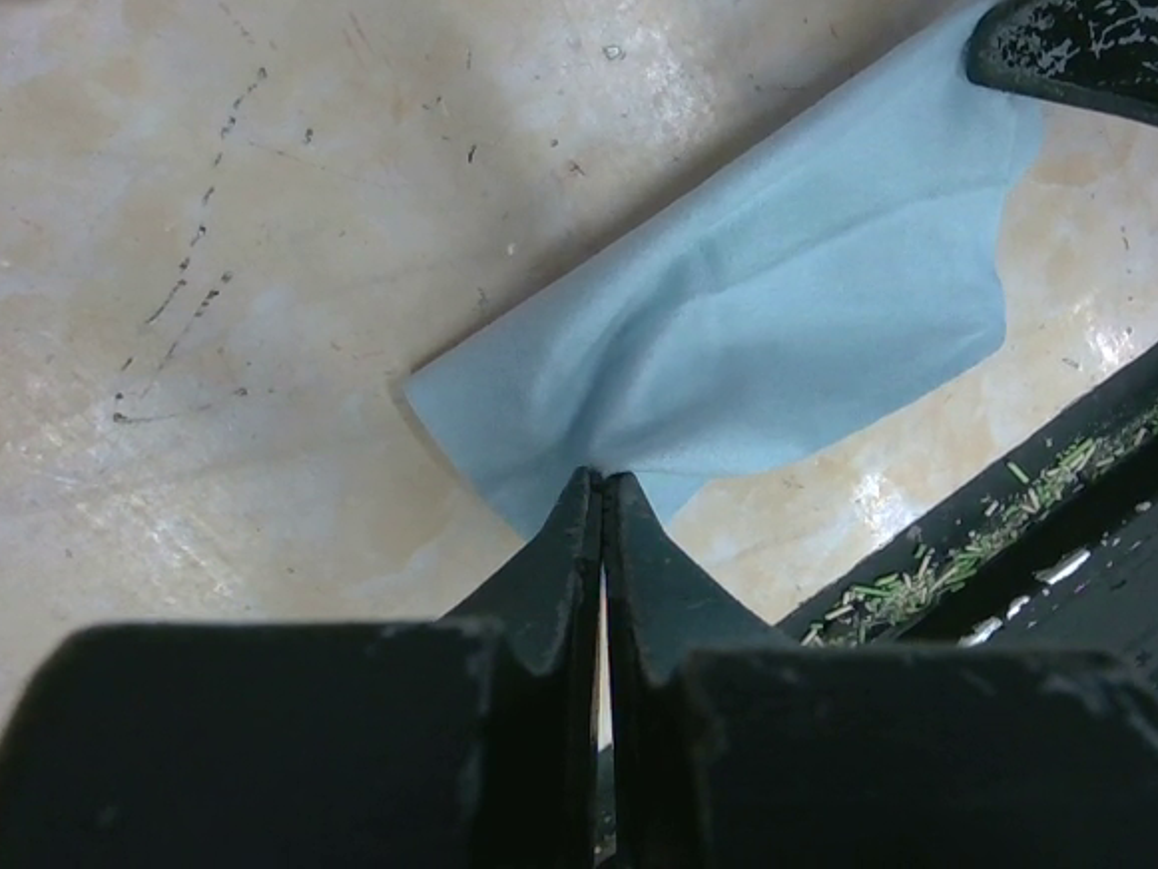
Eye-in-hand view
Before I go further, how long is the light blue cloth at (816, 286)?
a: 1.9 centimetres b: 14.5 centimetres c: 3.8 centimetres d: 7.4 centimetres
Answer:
b: 14.5 centimetres
